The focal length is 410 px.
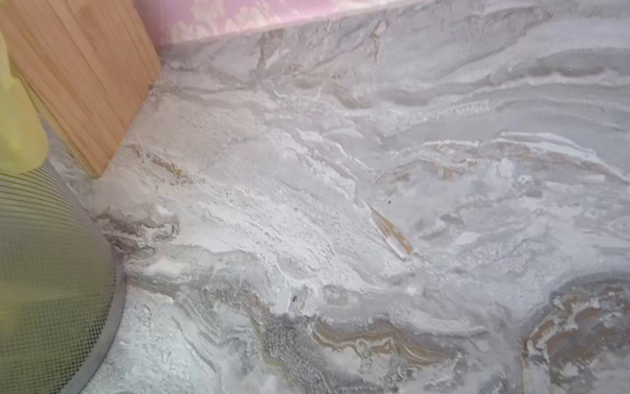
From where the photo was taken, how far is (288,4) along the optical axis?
564 mm

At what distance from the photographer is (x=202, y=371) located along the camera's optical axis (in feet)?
0.921

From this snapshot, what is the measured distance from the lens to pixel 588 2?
45.9 cm

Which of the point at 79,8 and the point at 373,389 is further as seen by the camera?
the point at 79,8

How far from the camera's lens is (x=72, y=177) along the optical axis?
43.6cm

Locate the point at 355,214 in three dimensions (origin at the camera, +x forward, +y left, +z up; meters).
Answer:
(0.347, -0.028, -0.013)

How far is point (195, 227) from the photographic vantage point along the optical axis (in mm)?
362

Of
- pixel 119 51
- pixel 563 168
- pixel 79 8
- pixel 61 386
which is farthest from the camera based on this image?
pixel 119 51

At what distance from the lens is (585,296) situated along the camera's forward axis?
0.946 ft

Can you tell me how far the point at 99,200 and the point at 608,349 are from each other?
418 millimetres

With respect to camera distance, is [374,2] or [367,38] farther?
[374,2]

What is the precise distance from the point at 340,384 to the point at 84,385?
191mm

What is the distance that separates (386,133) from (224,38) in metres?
0.292

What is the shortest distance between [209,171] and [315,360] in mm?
208

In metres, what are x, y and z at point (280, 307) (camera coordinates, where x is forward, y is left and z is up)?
(0.304, 0.027, -0.077)

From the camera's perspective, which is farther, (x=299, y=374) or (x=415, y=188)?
(x=415, y=188)

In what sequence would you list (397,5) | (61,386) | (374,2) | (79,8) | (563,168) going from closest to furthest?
1. (61,386)
2. (563,168)
3. (79,8)
4. (397,5)
5. (374,2)

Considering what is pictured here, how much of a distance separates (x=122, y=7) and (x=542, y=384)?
0.513 meters

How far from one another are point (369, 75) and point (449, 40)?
3.34 inches

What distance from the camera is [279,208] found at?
0.362 meters

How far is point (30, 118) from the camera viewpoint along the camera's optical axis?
0.210m

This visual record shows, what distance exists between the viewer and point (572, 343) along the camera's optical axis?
0.894 feet

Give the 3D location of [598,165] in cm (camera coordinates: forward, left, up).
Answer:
(34.5, -19.1, 2.0)
